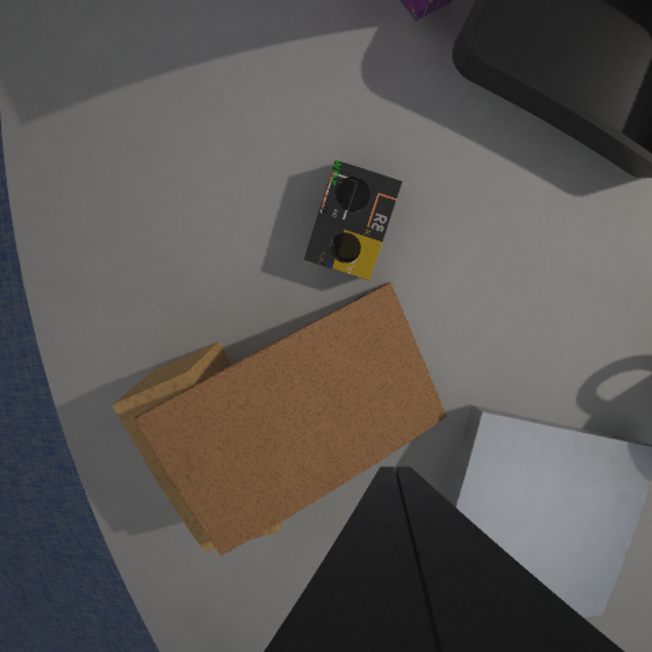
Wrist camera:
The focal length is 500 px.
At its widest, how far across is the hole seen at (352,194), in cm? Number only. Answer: 2.0
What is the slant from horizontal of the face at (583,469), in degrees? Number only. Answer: 16
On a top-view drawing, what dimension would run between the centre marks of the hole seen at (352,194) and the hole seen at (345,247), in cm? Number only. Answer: 3.2
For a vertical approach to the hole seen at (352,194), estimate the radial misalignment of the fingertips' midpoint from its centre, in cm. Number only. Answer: 7.9
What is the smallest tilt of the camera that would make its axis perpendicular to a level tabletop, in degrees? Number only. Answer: 16
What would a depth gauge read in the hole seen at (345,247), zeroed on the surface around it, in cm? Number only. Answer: 2.3
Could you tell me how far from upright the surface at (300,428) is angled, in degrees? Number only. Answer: 62
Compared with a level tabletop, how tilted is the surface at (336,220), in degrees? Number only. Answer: 0
